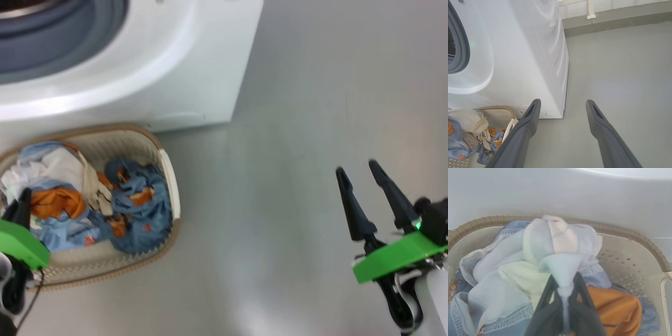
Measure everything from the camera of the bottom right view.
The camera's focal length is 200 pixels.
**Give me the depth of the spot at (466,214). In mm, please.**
255

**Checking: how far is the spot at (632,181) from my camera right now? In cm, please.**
18

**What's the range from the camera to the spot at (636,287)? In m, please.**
0.29

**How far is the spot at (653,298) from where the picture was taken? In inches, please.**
10

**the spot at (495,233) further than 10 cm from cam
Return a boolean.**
True

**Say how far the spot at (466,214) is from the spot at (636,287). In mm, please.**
255

